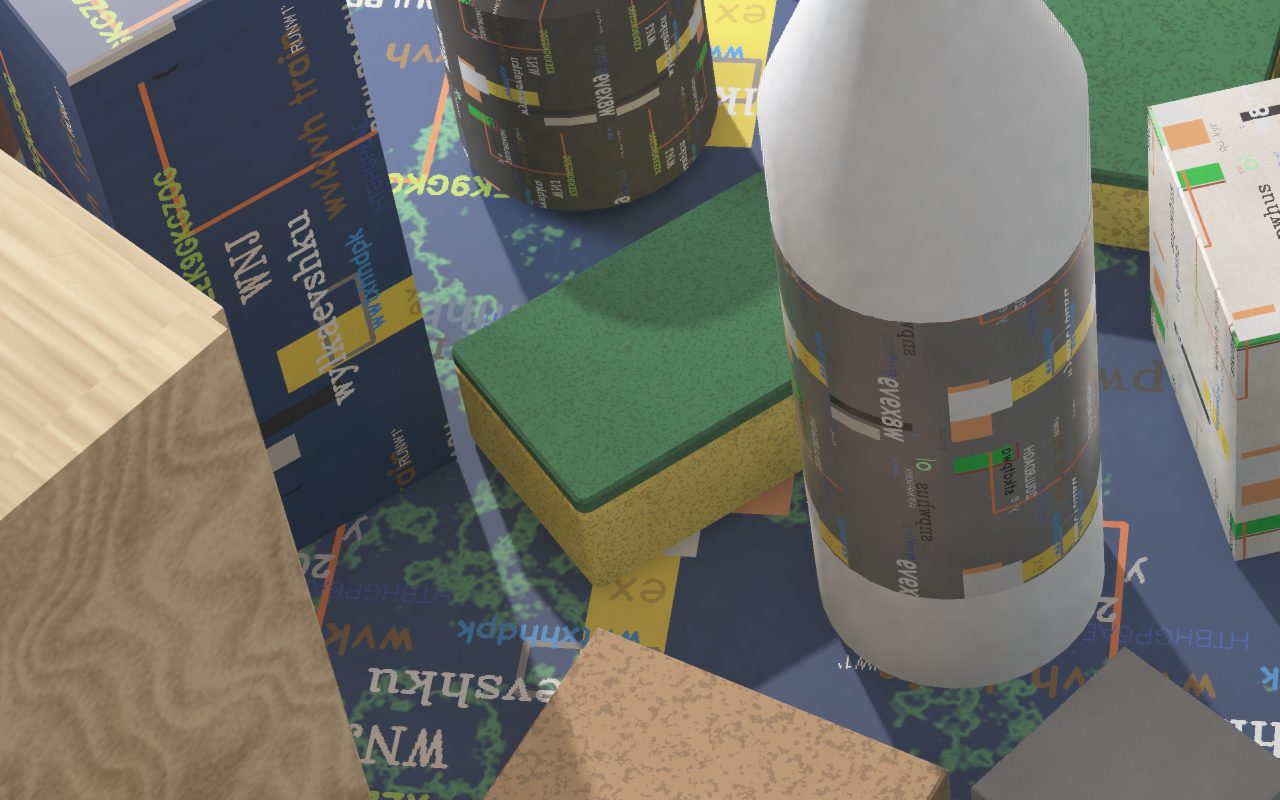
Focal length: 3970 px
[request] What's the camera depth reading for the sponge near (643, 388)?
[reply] about 1.054 m
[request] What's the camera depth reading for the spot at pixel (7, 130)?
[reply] about 1.120 m
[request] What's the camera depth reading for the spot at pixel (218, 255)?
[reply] about 0.987 m
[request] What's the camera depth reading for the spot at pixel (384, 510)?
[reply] about 1.089 m
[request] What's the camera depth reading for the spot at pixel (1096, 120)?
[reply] about 1.105 m
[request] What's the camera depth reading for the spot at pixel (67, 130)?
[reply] about 0.950 m
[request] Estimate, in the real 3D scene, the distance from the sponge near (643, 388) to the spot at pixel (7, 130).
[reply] about 0.205 m
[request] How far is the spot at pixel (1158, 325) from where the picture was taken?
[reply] about 1.085 m
